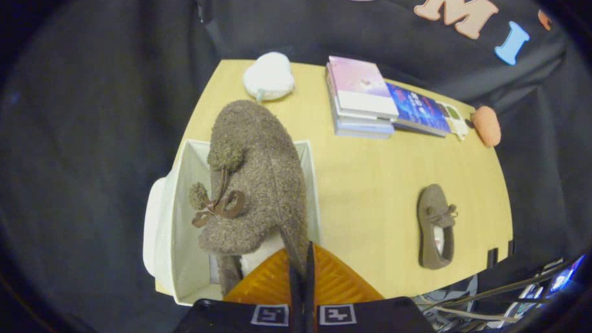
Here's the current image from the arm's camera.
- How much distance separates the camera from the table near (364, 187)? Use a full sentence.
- The z-distance from the camera to the table near (364, 187) is 0.45 m.
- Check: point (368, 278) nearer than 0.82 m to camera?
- Yes
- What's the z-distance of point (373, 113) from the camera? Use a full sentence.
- The distance from the camera to point (373, 113) comes out to 0.47 m.
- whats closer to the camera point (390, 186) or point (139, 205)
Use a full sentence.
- Of point (390, 186) and point (139, 205), the lower depth value goes to point (390, 186).
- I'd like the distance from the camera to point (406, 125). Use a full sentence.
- Point (406, 125) is at a depth of 0.53 m.
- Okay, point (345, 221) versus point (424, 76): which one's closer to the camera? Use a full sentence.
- Of point (345, 221) and point (424, 76), the one in front from the camera's view is point (345, 221).
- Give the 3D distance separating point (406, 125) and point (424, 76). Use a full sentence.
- The direct distance between point (406, 125) and point (424, 76) works out to 0.51 m.
